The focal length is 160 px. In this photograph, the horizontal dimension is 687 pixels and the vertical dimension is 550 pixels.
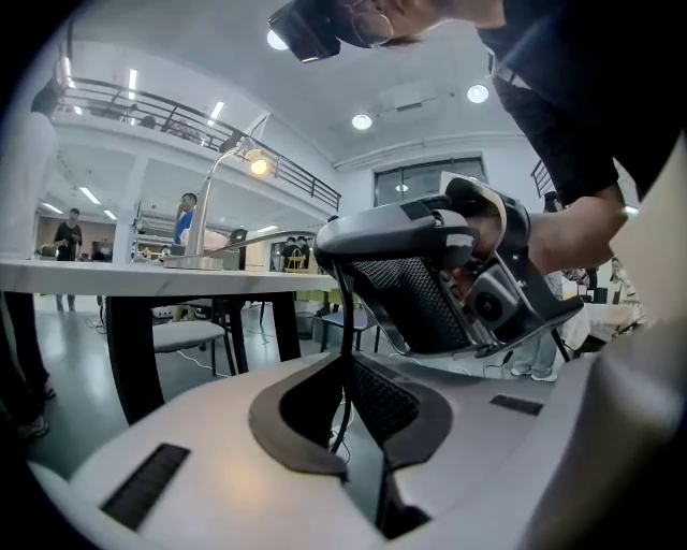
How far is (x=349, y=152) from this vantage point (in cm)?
502.1

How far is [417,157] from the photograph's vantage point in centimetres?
401.5

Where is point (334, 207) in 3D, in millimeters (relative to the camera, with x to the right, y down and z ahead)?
(-352, -2351, 5327)

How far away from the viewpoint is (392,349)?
1.547 meters

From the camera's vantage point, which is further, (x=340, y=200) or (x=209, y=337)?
(x=340, y=200)

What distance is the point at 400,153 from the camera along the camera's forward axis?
13.790 ft

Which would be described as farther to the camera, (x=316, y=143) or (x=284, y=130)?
(x=316, y=143)

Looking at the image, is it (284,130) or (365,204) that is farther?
(365,204)

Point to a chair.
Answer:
(183,336)

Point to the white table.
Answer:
(129, 278)

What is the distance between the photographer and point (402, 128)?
3.719 metres

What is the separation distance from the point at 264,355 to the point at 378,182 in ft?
19.106

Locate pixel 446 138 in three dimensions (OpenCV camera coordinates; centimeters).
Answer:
(280.3, -383.2, 325.5)

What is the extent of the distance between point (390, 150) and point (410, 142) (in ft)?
2.190

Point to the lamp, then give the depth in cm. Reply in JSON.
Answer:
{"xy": [256, 163], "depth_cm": 42.9}

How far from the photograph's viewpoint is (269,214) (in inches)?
161.71

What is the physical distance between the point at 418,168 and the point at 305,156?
3.513m

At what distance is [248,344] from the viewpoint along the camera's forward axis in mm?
1443

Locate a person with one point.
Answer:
(70,231)

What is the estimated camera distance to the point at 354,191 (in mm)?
5212

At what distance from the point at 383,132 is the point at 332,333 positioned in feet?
19.159
